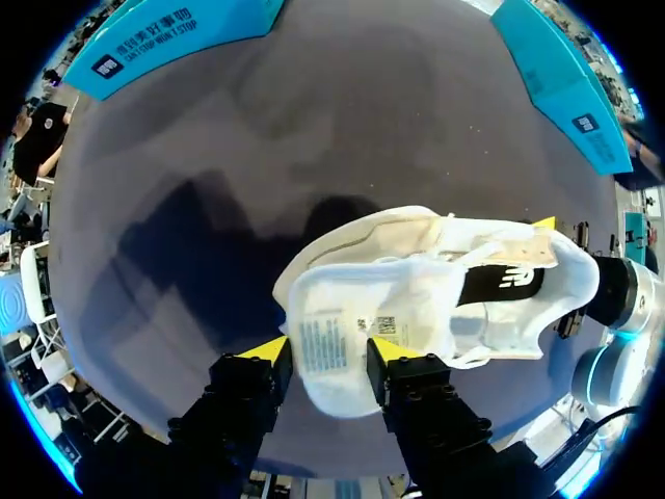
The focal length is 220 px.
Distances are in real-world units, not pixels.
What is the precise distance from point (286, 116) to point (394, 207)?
131mm

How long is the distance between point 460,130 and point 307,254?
0.21 meters

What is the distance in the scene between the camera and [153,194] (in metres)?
0.17

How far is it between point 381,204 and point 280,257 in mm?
99

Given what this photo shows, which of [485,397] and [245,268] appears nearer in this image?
[245,268]

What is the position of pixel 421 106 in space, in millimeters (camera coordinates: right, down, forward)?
(93, -153, 175)

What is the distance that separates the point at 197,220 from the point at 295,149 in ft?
0.37

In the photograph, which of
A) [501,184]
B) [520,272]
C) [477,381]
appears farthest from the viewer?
[477,381]

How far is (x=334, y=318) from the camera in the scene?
0.377ft

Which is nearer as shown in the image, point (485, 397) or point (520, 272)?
point (520, 272)

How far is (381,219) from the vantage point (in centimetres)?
15.9

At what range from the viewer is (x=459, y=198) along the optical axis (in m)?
0.18

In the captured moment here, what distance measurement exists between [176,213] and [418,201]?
23.5 cm

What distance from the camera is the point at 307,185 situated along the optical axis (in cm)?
18.0

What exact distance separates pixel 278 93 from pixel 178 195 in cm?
14.4

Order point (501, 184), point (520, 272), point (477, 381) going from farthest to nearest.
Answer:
point (477, 381)
point (501, 184)
point (520, 272)

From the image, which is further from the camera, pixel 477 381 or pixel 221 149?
pixel 477 381

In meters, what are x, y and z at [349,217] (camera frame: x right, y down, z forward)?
(0.016, -0.031, 0.184)

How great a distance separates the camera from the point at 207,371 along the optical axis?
0.640 ft

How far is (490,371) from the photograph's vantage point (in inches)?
8.08

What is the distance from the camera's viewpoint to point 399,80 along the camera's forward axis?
0.17 m

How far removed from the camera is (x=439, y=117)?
0.580 ft

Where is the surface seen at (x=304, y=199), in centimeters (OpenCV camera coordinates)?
(-2.2, -4.7, 18.1)
